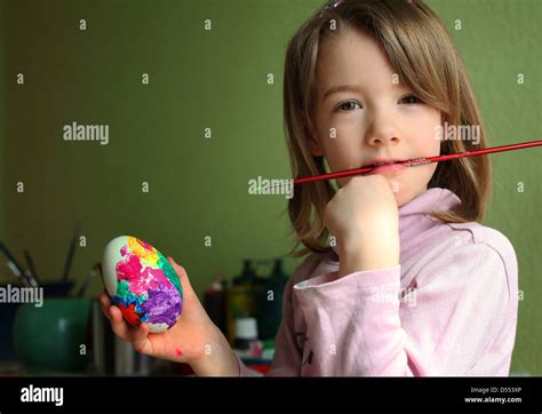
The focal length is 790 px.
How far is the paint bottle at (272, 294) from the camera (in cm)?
129.5
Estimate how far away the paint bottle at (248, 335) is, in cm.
134.9
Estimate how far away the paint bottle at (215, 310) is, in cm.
114.8
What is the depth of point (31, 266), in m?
1.085
